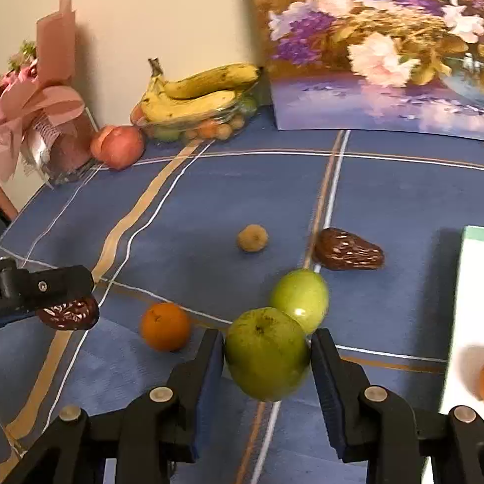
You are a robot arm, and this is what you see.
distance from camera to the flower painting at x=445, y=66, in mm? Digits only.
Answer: 265
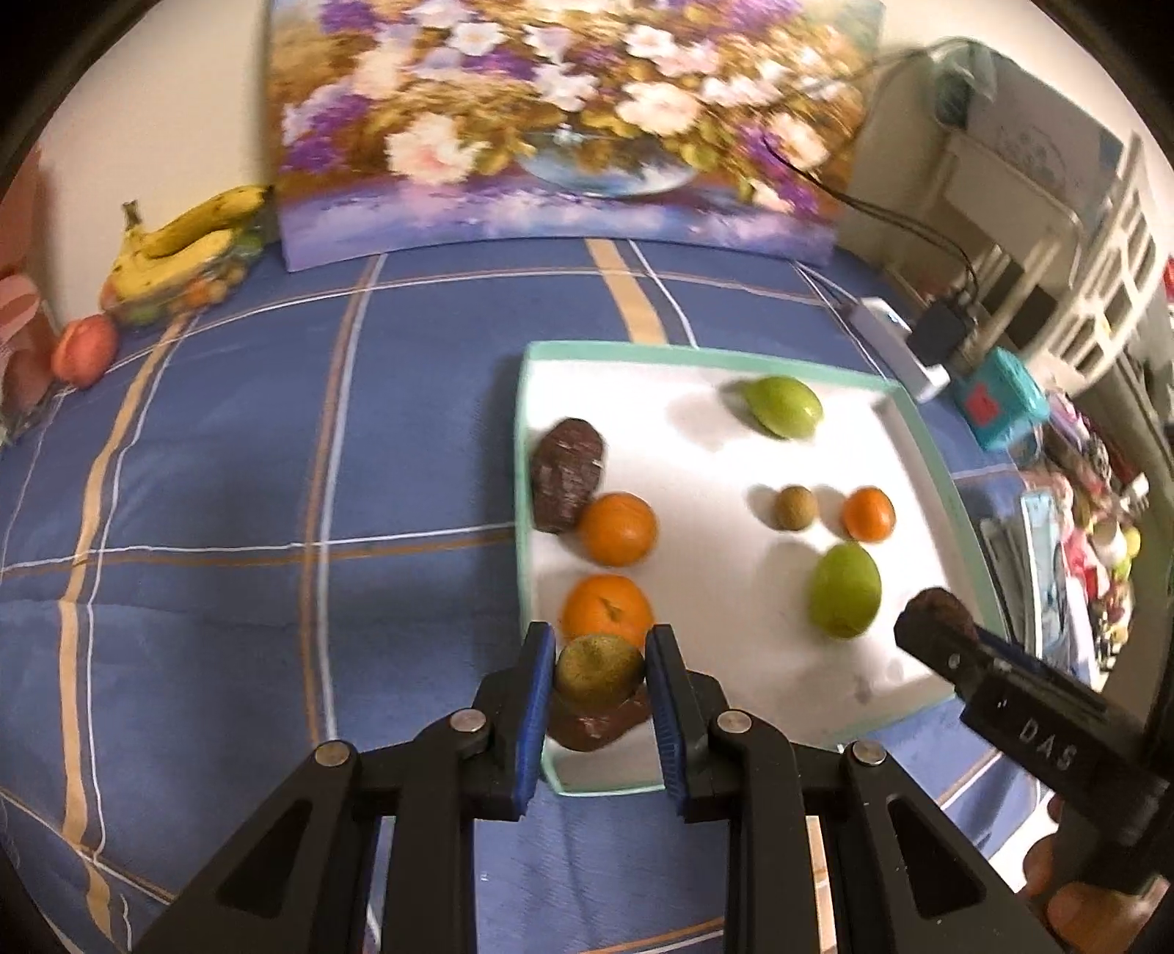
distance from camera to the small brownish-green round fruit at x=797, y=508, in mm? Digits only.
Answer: 226
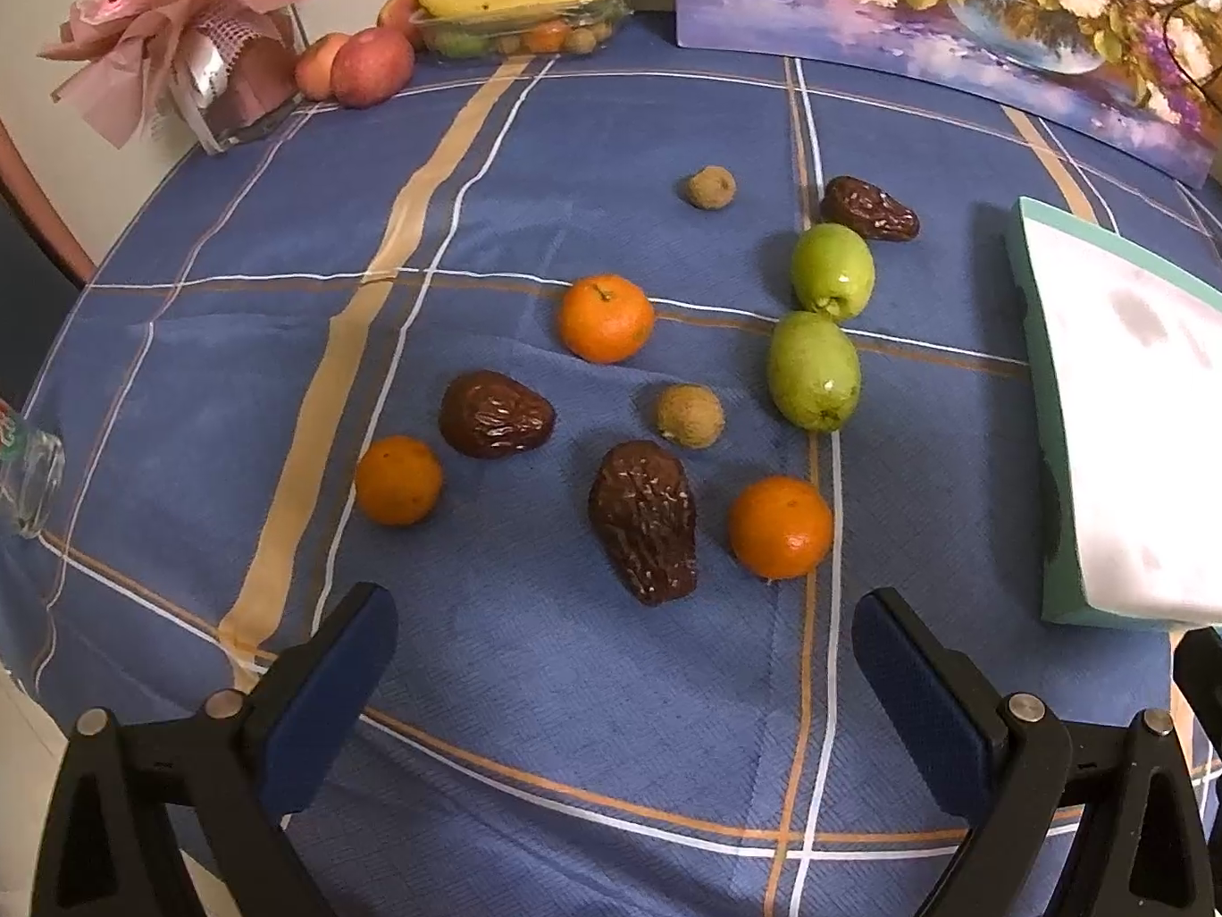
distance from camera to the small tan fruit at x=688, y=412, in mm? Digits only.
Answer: 200
